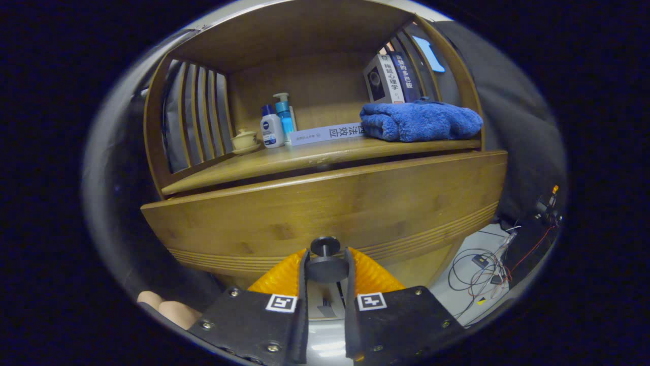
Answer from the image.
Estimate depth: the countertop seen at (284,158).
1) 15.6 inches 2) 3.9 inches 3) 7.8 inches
3
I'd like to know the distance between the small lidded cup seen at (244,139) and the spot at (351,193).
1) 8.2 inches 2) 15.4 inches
2
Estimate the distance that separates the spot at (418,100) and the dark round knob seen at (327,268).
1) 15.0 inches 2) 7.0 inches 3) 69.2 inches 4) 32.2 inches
1
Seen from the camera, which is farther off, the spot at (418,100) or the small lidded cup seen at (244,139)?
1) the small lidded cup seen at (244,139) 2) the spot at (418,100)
1
